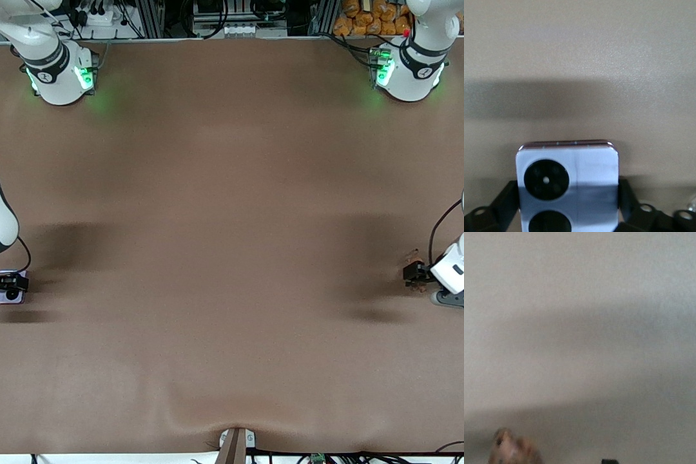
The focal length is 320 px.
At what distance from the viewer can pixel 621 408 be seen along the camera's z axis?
25.4 centimetres

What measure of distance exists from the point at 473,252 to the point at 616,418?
164mm

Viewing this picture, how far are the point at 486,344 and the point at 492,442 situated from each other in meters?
0.075

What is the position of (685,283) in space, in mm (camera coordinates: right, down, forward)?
(77, -48, 258)

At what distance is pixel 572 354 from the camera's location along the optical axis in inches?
9.60

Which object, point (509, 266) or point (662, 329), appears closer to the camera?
point (509, 266)

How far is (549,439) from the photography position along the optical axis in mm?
244

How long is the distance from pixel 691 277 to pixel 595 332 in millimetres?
83

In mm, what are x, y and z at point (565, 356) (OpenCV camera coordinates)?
(-11, 6, 243)

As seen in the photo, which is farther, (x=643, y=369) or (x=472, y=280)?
(x=643, y=369)

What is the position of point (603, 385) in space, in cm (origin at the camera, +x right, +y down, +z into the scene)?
(1.7, 2.8, 25.0)

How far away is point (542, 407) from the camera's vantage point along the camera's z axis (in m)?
0.242

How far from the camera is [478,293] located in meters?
0.228

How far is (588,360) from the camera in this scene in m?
0.247

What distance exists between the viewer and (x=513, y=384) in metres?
0.236

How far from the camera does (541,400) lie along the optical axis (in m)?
0.241

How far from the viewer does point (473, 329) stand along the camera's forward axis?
229 millimetres

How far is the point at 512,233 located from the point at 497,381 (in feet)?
0.359

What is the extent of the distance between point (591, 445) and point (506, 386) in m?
0.080

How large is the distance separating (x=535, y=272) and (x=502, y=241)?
0.106ft

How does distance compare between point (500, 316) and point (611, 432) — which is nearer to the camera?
point (500, 316)
